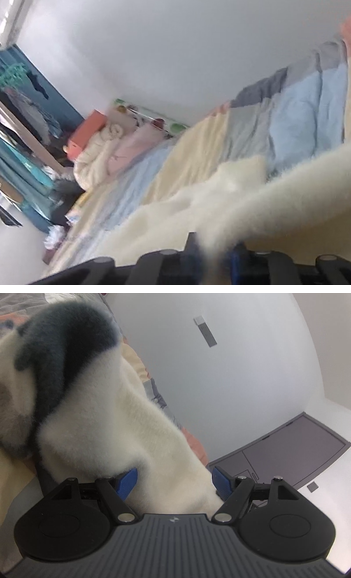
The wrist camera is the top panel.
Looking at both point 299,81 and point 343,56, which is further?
point 299,81

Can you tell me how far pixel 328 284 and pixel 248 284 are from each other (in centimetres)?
2.6

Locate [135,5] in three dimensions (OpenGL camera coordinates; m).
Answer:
(-0.250, 0.813, -1.656)

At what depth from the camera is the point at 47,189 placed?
175.3 centimetres

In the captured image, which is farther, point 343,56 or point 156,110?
point 156,110

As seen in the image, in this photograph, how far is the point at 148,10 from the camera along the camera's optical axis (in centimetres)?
164.3

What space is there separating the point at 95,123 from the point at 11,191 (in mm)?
818

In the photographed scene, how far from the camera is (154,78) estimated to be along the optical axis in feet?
6.322

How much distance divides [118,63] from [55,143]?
0.689m

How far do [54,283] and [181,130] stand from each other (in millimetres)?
1956

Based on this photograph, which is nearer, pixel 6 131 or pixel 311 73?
pixel 311 73

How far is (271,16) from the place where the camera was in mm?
1375

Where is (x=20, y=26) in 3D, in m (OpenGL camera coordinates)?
(-1.299, 0.967, -2.133)

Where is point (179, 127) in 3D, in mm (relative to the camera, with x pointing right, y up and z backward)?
(25, 103, -2035)

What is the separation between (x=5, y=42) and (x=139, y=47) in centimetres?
127.9

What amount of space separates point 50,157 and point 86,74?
772mm

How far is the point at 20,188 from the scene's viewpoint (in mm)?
1583

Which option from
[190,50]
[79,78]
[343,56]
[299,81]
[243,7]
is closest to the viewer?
[343,56]

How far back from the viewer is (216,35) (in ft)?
5.155

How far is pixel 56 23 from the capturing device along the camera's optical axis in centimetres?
198.8

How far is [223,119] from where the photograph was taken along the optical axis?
658 millimetres

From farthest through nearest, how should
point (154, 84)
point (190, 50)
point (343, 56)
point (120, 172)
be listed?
point (154, 84) → point (190, 50) → point (120, 172) → point (343, 56)

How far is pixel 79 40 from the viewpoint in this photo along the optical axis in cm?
199.9
